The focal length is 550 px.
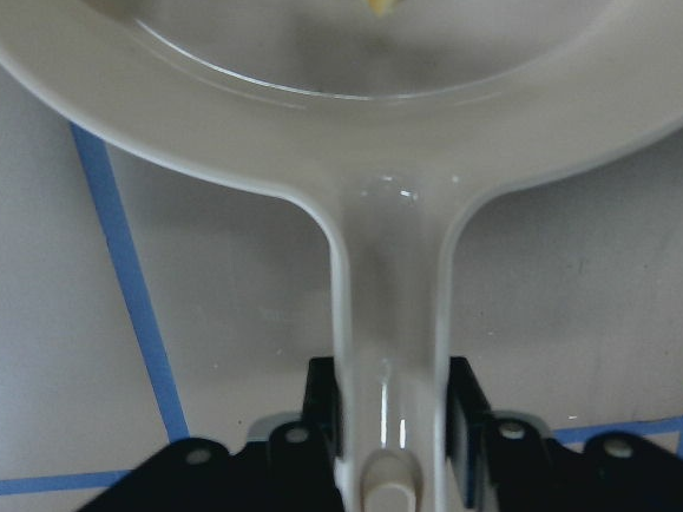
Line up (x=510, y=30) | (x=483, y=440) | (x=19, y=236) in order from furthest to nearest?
1. (x=19, y=236)
2. (x=510, y=30)
3. (x=483, y=440)

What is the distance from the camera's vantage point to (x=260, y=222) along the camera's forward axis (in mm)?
204

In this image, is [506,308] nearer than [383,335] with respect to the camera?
No

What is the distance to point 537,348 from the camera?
9.18 inches

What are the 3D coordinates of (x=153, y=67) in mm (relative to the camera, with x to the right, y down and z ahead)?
(-57, -57, 169)

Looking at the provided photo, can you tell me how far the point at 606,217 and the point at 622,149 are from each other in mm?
76

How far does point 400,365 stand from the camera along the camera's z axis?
0.518ft

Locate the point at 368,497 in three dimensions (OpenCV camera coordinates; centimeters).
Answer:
(0.8, 6.7, 15.4)

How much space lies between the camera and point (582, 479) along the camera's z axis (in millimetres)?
96

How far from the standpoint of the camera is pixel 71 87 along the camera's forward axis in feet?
0.470

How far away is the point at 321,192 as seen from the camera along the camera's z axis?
0.494 ft

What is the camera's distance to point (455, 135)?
0.566 feet

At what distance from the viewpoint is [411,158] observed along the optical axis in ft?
0.525

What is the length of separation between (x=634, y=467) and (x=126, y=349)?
7.52 inches

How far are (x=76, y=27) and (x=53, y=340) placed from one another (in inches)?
4.97

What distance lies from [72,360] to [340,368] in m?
0.133

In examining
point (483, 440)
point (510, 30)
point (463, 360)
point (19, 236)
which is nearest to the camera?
point (483, 440)

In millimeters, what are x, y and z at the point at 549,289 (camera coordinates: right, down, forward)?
(83, 13, 220)

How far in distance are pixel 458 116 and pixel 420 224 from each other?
0.155 feet

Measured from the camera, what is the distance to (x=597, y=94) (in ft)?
0.518

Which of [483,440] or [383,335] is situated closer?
[483,440]

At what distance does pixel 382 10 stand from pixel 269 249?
92 millimetres

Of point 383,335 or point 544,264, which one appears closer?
point 383,335
